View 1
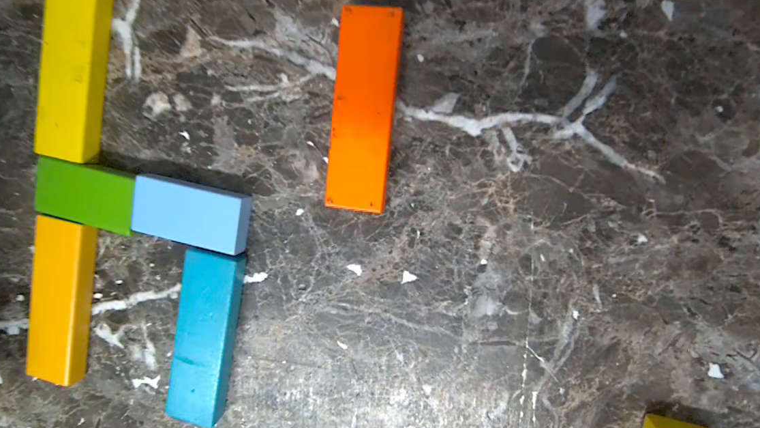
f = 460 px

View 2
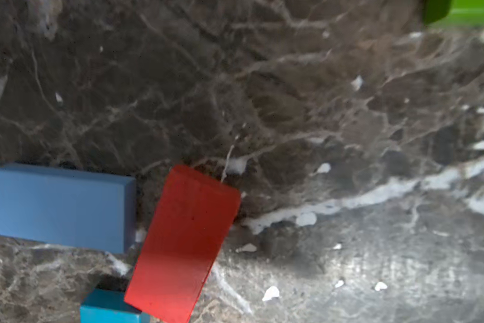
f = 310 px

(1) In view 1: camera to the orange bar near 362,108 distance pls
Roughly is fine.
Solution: 9 inches
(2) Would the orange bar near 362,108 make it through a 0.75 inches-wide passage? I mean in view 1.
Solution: Nope
